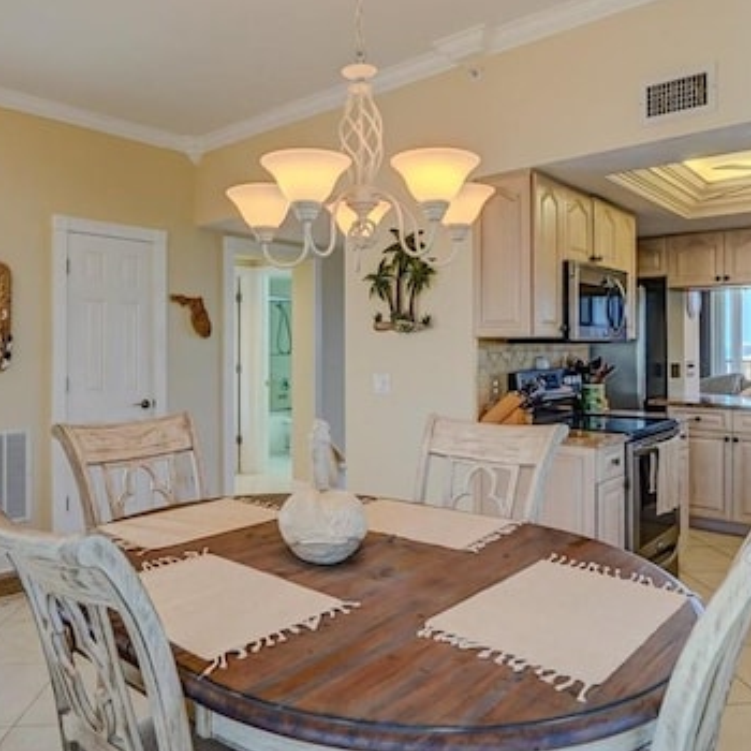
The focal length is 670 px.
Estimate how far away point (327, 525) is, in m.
1.566
